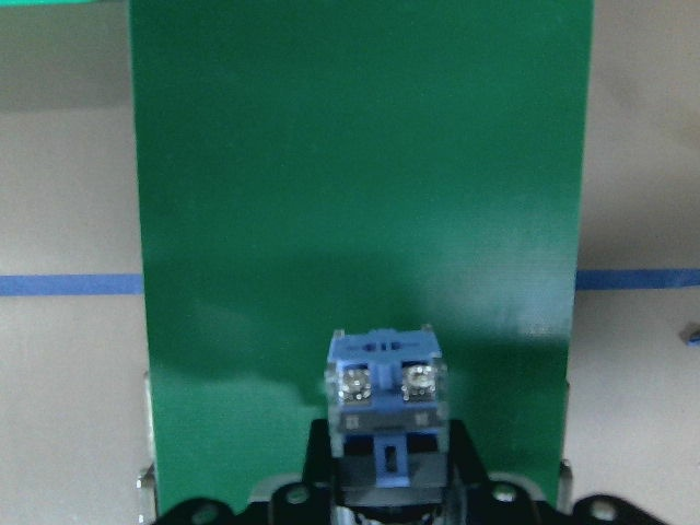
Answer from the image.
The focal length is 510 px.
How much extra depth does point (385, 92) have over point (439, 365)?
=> 2.6 cm
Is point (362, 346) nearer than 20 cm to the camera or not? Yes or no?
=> Yes
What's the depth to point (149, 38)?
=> 15.9 cm
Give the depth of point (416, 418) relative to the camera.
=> 13.5 cm
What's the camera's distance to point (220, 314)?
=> 17.4 cm
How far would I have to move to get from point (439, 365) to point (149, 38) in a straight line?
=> 13.3 cm
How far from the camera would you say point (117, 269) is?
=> 24.2 cm
